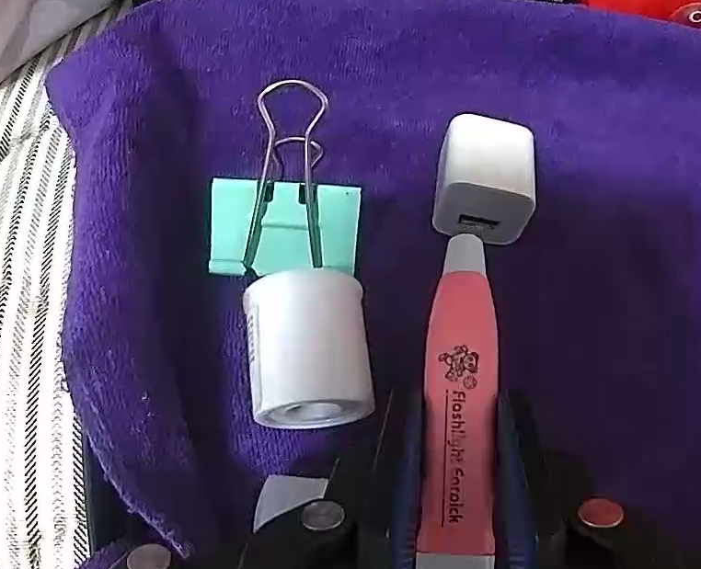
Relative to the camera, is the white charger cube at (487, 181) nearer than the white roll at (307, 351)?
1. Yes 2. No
2. No
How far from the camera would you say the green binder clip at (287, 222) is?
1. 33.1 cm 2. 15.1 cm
2. 15.1 cm
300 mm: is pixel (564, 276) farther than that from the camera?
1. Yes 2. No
2. No
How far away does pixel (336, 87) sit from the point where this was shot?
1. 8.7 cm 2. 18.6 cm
2. 18.6 cm
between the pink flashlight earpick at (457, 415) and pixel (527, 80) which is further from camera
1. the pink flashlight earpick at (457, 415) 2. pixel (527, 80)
2. pixel (527, 80)
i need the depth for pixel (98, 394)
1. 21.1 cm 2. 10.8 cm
2. 10.8 cm
